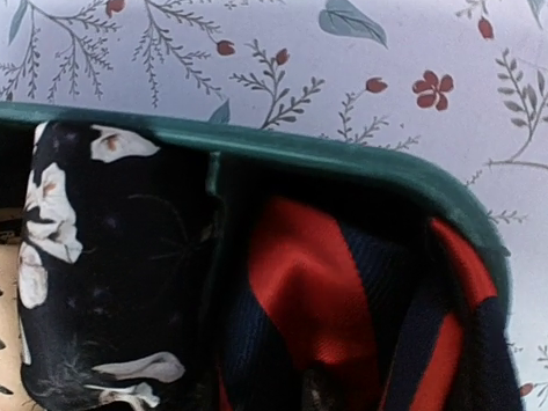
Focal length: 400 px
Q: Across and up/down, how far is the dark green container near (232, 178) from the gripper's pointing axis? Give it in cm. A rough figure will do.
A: left by 1 cm, then up by 5 cm
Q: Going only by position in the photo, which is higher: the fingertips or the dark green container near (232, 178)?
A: the dark green container near (232, 178)
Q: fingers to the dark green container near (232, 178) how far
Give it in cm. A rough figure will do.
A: 5 cm
